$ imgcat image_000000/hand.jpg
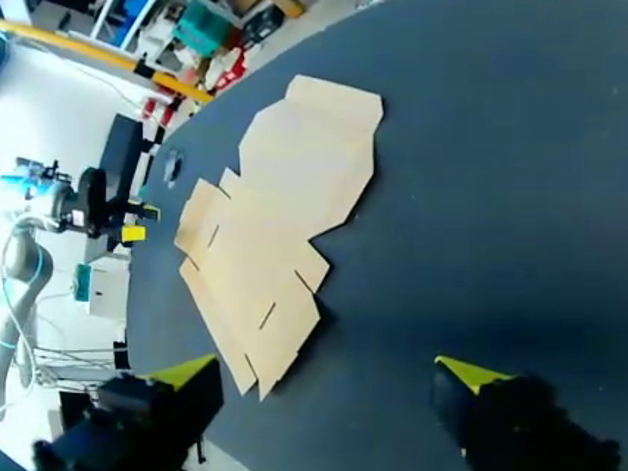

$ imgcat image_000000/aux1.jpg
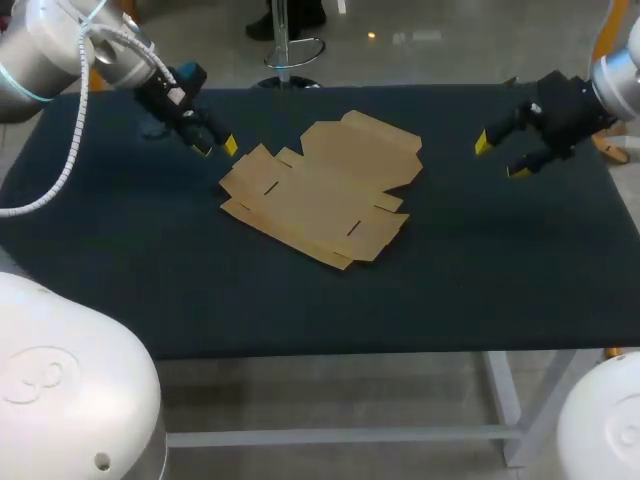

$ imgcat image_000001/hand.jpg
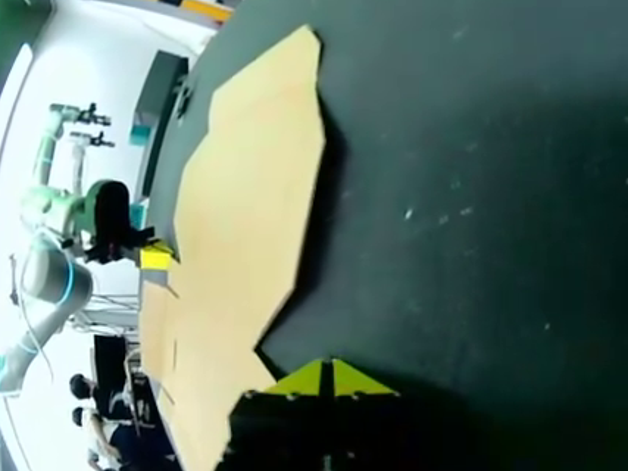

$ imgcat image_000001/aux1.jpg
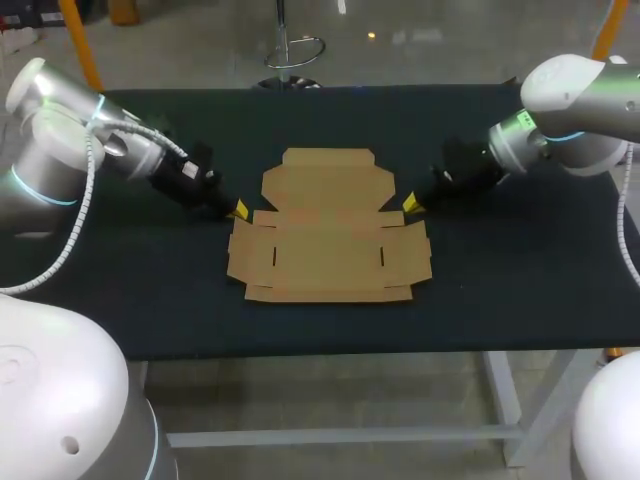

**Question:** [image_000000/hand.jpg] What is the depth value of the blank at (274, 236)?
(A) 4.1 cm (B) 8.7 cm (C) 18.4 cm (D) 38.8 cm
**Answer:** (D) 38.8 cm

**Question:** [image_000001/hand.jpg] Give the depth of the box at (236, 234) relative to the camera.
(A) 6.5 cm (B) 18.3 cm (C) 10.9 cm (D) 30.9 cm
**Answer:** (B) 18.3 cm

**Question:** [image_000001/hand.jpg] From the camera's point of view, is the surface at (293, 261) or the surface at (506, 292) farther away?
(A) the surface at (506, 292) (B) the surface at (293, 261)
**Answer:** (B) the surface at (293, 261)

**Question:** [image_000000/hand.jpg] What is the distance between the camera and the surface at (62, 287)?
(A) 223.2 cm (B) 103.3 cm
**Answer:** (A) 223.2 cm

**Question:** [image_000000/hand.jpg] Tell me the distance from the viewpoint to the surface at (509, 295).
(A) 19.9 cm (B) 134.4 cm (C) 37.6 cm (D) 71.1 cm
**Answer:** (A) 19.9 cm

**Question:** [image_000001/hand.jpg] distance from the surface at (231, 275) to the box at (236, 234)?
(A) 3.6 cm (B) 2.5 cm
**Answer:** (B) 2.5 cm

